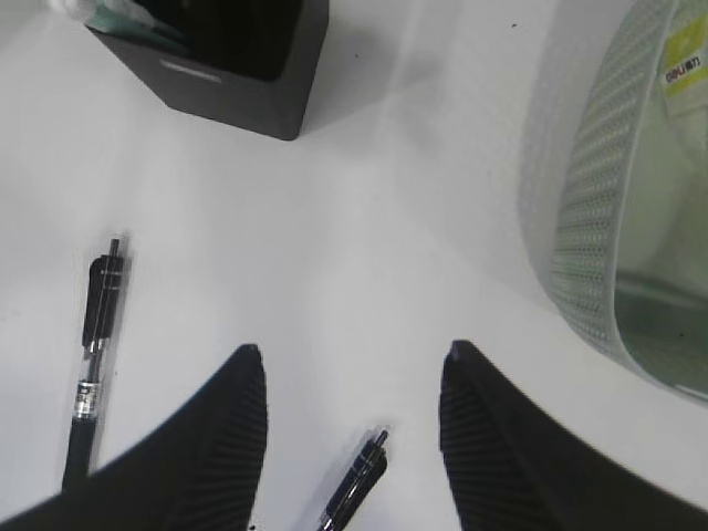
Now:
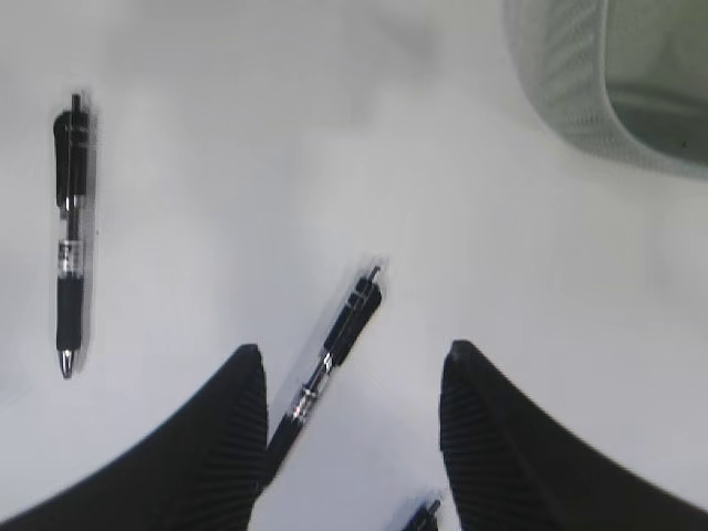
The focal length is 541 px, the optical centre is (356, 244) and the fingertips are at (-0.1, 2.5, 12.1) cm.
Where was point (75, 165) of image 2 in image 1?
[105, 308]
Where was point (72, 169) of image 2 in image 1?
[101, 312]
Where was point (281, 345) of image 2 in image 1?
[282, 506]
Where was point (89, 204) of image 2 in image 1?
[112, 345]
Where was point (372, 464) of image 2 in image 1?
out of view
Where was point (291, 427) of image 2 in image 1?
out of view
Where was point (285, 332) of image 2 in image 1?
[288, 492]
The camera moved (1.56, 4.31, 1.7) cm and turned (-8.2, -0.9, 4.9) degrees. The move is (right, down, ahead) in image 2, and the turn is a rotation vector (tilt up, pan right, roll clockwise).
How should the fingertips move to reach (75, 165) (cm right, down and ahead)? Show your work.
Match in image 1: (105, 308)
Lens distortion: small
Without the rotation = (105, 308) rotated by (8.2, 0.9, -4.9) degrees = (121, 251)
Parallax in y = 251 − 165 = 86 px
Pixels from centre = 251 − 244 = 7 px
Depth = (focal length × move down − pixels from centre × move ahead) / parallax = (541 × 4.31 − 7 × 1.7) / 86 = (2331.71 − 11.9) / 86 = 2319.81 / 86 = 27.0 cm
Right of the camera ≈ -13.8 cm
Down from the camera ≈ -3.9 cm
Offset = (right, down, depth) − fingertips = (-13.8, -3.9, 27.0) − (-0.1, 2.5, 12.1) = (-13.7, -6.4, 14.9) cm
Between the fingers? no
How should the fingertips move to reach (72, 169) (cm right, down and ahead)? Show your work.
Match in image 1: (101, 312)
Lens distortion: small
Without the rotation = (101, 312) rotated by (8.2, 0.9, -4.9) degrees = (117, 255)
Parallax in y = 255 − 169 = 86 px
Pixels from centre = 255 − 244 = 11 px
Depth = (focal length × move down − pixels from centre × move ahead) / parallax = (541 × 4.31 − 11 × 1.7) / 86 = (2331.71 − 18.7) / 86 = 2313.01 / 86 = 26.9 cm
Right of the camera = (x − centre x) × depth / focal length = (72 − 356) × 26.9 / 541 = -14.1 cm
Down from the camera = (y − centre y) × depth / focal length = (169 − 244) × 26.9 / 541 = -3.7 cm
Offset = (right, down, depth) − fingertips = (-14.1, -3.7, 26.9) − (-0.1, 2.5, 12.1) = (-14.0, -6.2, 14.8) cm
Between the fingers? no
